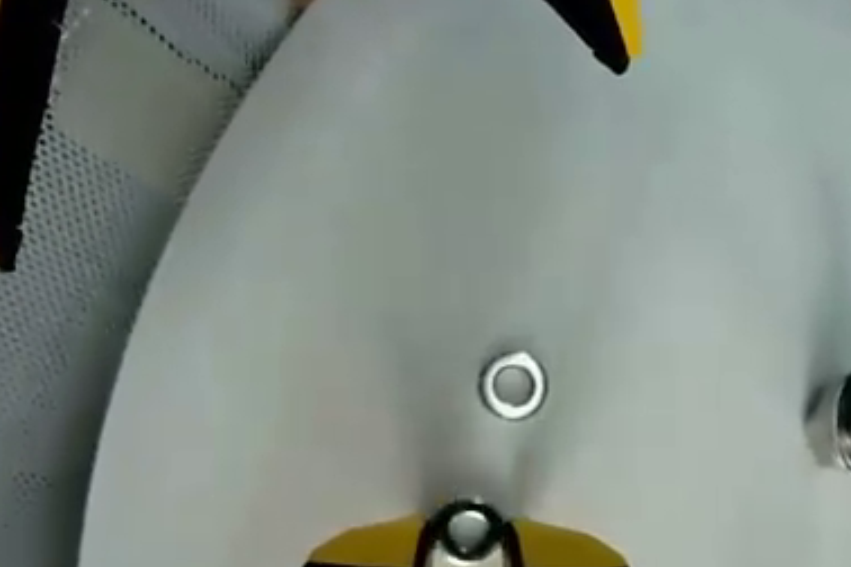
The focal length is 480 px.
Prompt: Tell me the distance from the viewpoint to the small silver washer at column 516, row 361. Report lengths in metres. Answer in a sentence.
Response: The z-distance from the camera to the small silver washer at column 516, row 361 is 0.133 m.

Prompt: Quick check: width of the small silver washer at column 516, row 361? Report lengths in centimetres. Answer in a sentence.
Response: A grasp on the small silver washer at column 516, row 361 requires a jaw opening of about 1.8 cm.

